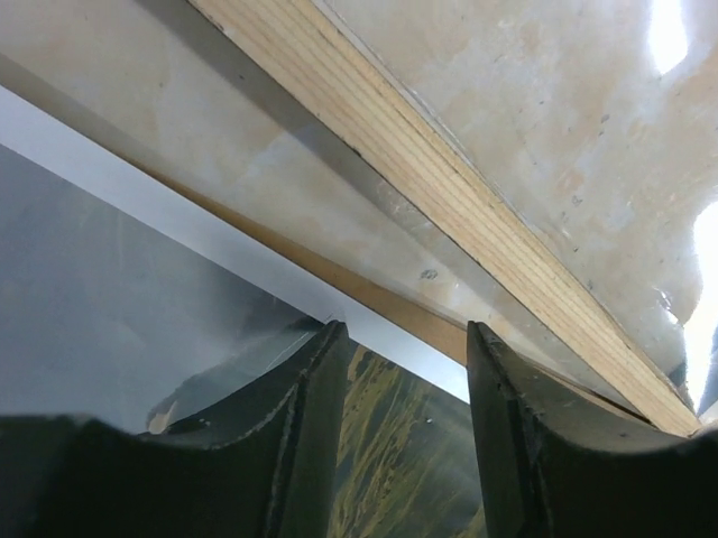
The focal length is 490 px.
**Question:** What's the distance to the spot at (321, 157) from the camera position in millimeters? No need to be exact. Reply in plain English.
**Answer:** About 139mm.

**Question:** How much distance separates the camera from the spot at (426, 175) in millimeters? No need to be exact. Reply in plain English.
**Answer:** It's 127mm away.

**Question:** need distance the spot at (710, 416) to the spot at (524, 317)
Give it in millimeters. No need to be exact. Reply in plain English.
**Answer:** approx 145mm

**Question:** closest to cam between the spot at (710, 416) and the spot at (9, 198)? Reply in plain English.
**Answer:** The nearer one is the spot at (9, 198).

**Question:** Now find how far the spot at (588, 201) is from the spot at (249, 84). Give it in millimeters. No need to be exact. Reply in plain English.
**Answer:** It's about 118mm.

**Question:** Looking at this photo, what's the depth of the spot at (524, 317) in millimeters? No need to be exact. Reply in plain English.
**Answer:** 179mm from the camera.

